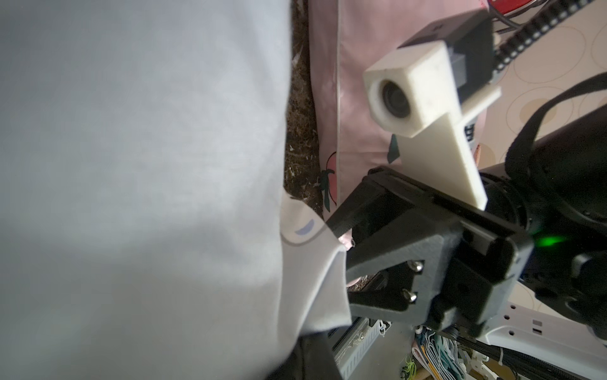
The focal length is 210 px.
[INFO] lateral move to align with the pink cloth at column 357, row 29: 4.4 centimetres right.
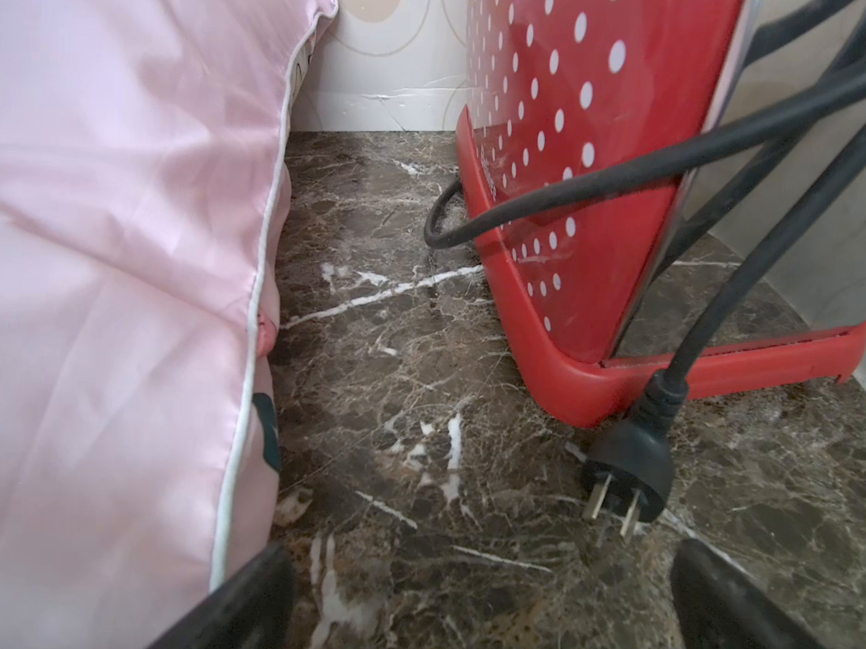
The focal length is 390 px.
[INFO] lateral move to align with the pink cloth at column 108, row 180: 12.7 centimetres left.
